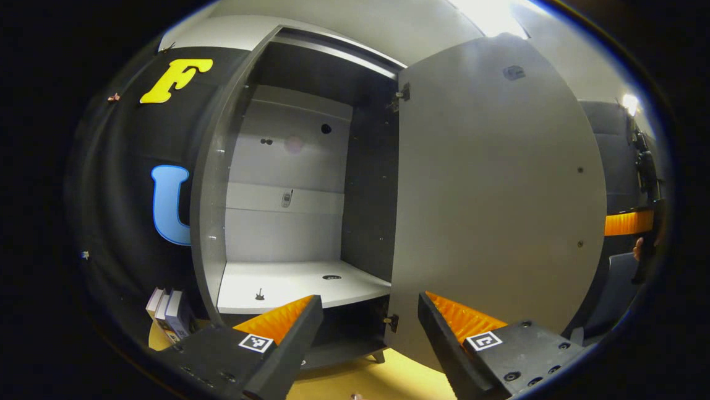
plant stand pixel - No plant stand in this image
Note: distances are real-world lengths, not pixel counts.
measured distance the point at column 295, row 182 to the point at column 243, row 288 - 36.8 centimetres
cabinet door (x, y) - column 499, row 194
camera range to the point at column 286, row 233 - 55.0 centimetres
